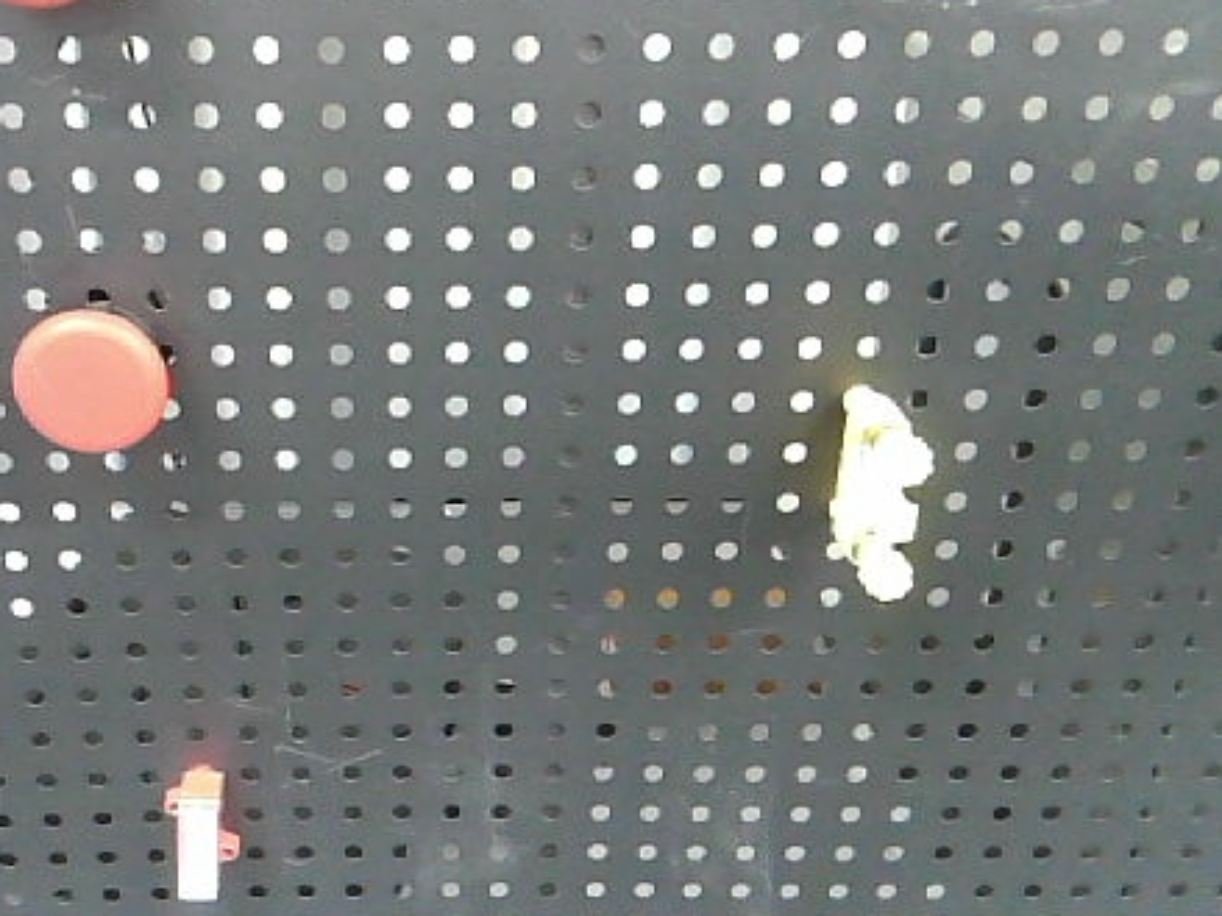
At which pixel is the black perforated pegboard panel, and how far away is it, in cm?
(513, 232), 35.3 cm
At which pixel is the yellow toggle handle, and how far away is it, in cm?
(889, 455), 34.4 cm
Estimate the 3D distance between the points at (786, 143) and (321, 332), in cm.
12.8
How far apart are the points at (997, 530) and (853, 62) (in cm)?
14.4
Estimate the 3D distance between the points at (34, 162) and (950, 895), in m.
0.36
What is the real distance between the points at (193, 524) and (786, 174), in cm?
18.7
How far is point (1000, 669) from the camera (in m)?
0.42
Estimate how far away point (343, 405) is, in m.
0.37
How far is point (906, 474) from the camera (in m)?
0.34
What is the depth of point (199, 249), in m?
0.35
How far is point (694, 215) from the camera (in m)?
0.35
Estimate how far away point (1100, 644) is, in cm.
41.2
